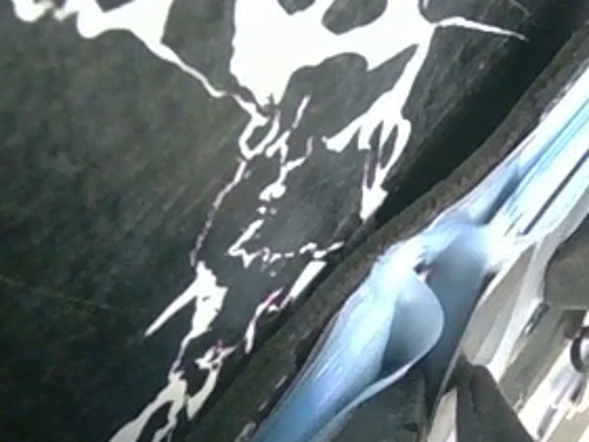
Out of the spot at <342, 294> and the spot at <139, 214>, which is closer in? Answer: spot at <139, 214>
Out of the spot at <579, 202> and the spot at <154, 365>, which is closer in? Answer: spot at <154, 365>
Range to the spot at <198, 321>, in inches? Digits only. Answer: 3.2
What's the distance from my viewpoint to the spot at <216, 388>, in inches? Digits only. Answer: 3.7
